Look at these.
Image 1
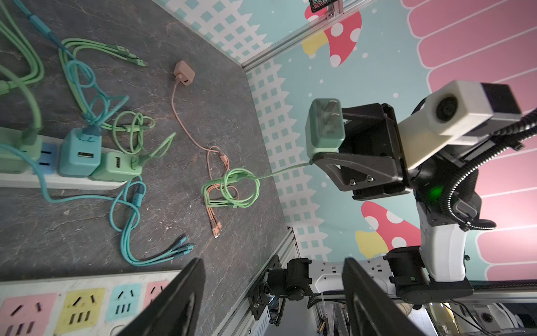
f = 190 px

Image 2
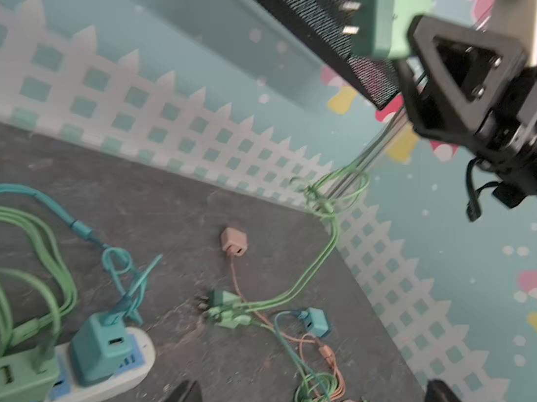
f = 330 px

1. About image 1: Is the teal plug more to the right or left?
Left
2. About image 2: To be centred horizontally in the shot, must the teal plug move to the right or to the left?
Right
